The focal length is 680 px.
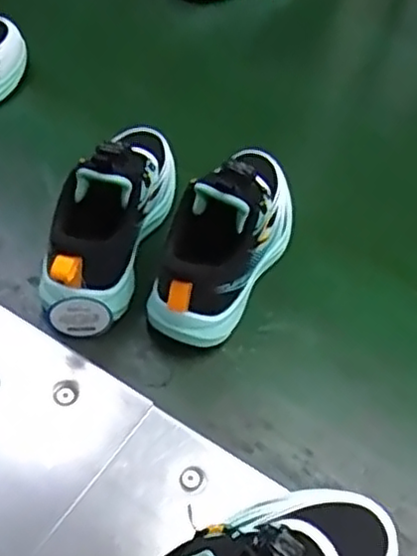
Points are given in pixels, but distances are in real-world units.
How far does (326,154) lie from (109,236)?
765 mm

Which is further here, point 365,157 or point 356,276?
point 365,157

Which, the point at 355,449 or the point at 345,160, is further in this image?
the point at 345,160

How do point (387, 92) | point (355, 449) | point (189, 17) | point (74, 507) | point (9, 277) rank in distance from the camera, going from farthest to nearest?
point (387, 92)
point (189, 17)
point (9, 277)
point (355, 449)
point (74, 507)

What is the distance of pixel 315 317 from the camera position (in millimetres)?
581

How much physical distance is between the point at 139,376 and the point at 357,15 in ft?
2.567

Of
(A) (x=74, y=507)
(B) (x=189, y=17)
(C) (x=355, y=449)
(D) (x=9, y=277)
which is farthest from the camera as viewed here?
(B) (x=189, y=17)

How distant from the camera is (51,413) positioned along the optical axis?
0.476 meters

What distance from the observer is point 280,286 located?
58.7 cm

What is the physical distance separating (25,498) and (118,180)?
0.234m

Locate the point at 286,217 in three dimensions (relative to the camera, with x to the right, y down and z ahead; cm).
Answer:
(6.8, -5.2, 59.3)

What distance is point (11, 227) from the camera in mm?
598

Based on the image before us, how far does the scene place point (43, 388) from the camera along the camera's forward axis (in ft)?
1.611

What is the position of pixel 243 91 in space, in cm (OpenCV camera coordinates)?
(5.1, -26.7, 98.0)

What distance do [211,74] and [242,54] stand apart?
0.079 metres

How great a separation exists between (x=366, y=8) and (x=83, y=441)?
0.859m

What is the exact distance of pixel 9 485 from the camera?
44.6 centimetres

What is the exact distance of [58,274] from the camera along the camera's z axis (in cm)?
46.7

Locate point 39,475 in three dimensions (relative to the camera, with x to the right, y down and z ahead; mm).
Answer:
(-114, 133, 452)

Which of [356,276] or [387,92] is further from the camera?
[387,92]

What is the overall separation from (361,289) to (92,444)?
0.279m

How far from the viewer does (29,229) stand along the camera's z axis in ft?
1.965

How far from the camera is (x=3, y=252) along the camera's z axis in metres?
0.584
